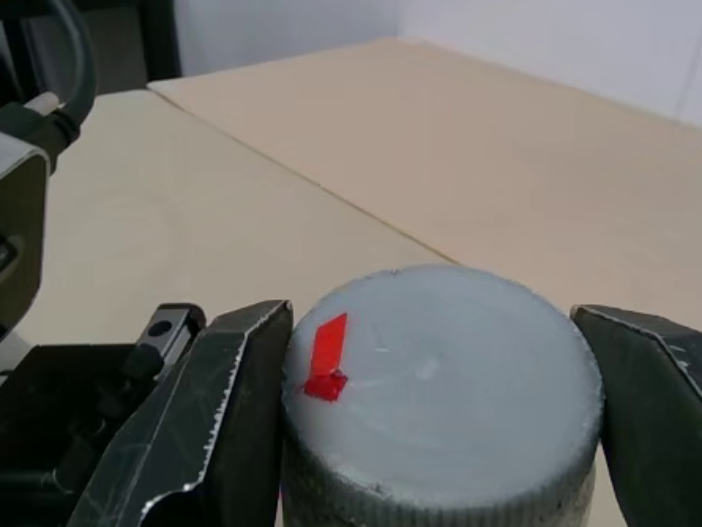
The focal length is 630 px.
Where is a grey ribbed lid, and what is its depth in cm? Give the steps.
Pixel: (458, 437)
Edges: (284, 406), (601, 406)
Apparent span = 601 - 284 = 317 px
Physical span ~ 4.3 cm
Depth = focal length * physical span / apparent span = 630 * 4.3 / 317 = 8.5 cm
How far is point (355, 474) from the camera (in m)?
0.075
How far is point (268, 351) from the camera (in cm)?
8.3
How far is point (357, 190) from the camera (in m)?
0.468
